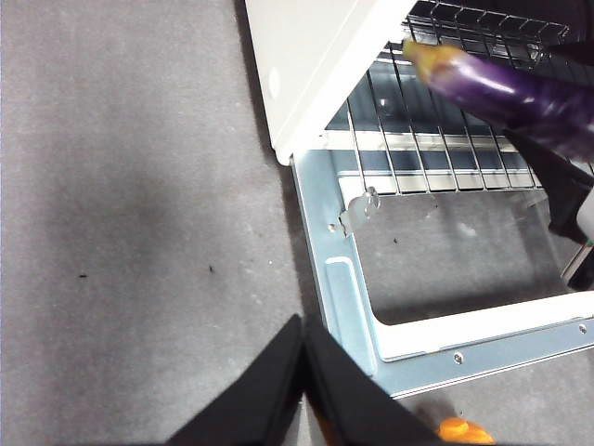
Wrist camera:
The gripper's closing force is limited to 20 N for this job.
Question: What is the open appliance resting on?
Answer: The open appliance is resting on a dark grey, speckled surface.

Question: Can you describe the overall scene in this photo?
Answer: A small white appliance resembling a toaster oven sits on a dark grey surface, with its door open and a wire rack visible. A dark gripper at the right holds a purple object with a yellowish tip over the rack. Another dark gripper part and a small orange object appear at the bottom edge.

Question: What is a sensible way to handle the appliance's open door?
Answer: Move it gently on its hinges and avoid pressing down on it, making sure nothing is in the way before closing it.

Question: how much to move the arm left or right and up or down so it lines up with the eggplant seen at (520, 87)
Answer: Right 13.2cm / up 5.8cm

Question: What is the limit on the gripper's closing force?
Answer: 20 N

Question: What is the depth value of the eggplant seen at (520, 87)?
Answer: 26.1cm

